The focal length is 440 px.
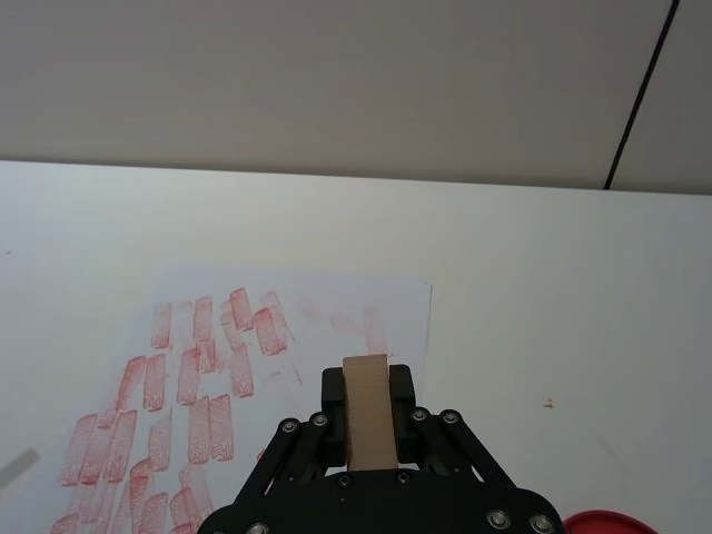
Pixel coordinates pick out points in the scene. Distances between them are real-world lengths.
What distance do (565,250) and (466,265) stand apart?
0.251ft

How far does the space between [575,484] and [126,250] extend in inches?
14.26

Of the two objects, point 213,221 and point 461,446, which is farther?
point 213,221

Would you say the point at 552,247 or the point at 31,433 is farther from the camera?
the point at 552,247

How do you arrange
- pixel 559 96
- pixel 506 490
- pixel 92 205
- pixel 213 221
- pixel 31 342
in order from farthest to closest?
pixel 92 205
pixel 213 221
pixel 559 96
pixel 31 342
pixel 506 490

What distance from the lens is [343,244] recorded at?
0.354m

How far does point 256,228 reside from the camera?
375mm

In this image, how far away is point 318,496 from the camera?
115mm

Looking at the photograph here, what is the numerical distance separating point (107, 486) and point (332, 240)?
22.0 centimetres

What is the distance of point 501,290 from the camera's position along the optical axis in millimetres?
310

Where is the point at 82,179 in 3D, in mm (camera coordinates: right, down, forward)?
(-284, -92, 454)

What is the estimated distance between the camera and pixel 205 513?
222mm

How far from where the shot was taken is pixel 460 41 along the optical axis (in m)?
0.326

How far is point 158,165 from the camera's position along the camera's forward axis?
46.5 cm

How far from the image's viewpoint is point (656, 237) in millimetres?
332

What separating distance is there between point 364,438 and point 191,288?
227 mm

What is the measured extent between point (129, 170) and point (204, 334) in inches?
9.93

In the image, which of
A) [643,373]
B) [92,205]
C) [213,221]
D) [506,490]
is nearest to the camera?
[506,490]

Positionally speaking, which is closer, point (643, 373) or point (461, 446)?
point (461, 446)

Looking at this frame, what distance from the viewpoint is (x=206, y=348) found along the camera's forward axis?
11.61 inches

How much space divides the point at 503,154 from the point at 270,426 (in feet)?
0.960

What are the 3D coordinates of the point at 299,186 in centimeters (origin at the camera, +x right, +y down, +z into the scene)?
(-5.1, -7.6, 41.1)

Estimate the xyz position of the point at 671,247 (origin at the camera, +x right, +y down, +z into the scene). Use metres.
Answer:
(0.237, -0.015, 0.324)
